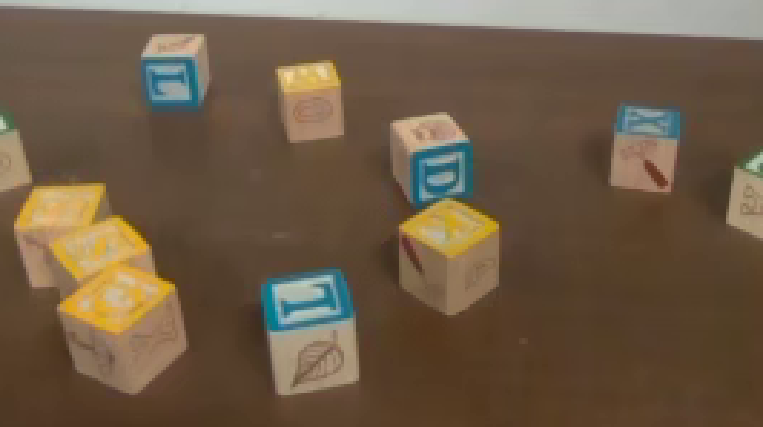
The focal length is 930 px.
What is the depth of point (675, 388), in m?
0.34
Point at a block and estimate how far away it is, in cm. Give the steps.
Pixel: (451, 233)
Edge pixels: (448, 202), (448, 313)
Span in pixels = 313 - 202 = 111 px
Actual span ~ 4.5 cm
Distance from the camera = focal length * actual span / span in pixels = 930 * 4.5 / 111 = 37.7 cm
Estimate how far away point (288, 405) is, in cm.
32.9
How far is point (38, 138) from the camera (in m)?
0.49
